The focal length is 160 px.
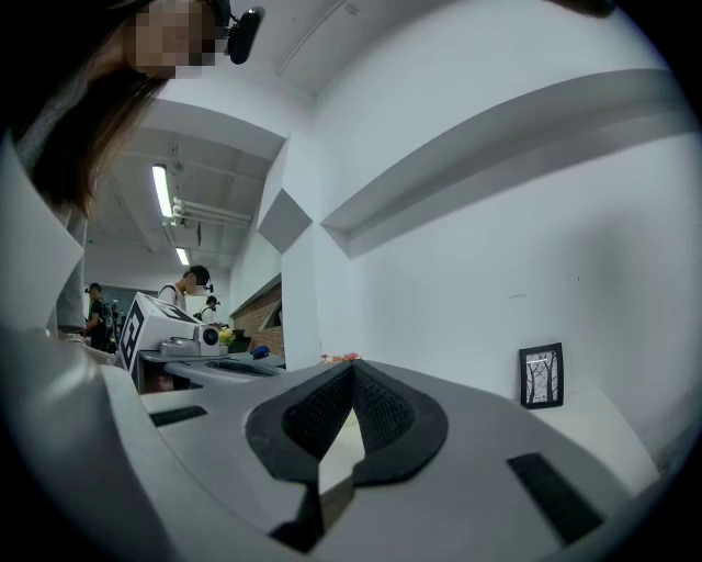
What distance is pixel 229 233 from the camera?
302.0 cm

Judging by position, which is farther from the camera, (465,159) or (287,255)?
(287,255)

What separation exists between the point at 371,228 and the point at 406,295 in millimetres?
330

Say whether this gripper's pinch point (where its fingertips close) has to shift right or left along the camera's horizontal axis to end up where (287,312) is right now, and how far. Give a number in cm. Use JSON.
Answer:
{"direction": "left", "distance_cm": 33.9}

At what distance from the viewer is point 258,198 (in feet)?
7.660

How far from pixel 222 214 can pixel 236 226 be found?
14.21 inches

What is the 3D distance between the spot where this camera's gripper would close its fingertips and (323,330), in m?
0.525

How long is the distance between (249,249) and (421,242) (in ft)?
8.275

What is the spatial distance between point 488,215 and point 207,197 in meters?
3.437

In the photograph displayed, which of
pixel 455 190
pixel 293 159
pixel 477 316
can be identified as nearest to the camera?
pixel 477 316

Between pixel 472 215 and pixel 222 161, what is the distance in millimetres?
2753

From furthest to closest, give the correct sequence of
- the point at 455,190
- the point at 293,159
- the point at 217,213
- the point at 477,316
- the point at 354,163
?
the point at 217,213 → the point at 293,159 → the point at 354,163 → the point at 455,190 → the point at 477,316

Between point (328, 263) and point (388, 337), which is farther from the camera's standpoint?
point (328, 263)

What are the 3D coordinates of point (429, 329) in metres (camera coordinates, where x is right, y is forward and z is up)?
(0.242, 0.492, -0.158)

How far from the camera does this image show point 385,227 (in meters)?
0.647

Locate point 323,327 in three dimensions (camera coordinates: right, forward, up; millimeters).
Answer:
(-116, 605, -177)

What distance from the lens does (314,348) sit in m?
0.612

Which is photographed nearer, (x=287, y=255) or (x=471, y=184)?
(x=471, y=184)

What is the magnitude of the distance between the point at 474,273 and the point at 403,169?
1.262 feet

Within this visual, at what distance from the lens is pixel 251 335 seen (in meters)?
2.340

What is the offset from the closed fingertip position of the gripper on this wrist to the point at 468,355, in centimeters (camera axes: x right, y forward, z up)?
(33.6, 28.8, -16.0)

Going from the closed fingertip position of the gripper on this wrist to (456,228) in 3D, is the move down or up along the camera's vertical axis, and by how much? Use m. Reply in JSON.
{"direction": "up", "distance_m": 0.211}

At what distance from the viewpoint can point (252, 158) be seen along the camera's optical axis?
166.6cm

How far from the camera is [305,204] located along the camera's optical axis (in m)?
0.689

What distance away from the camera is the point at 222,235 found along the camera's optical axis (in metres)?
3.054

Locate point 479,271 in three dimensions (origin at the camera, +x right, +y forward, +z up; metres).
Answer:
(0.351, 0.398, 0.025)

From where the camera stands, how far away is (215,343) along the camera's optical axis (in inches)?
5.45
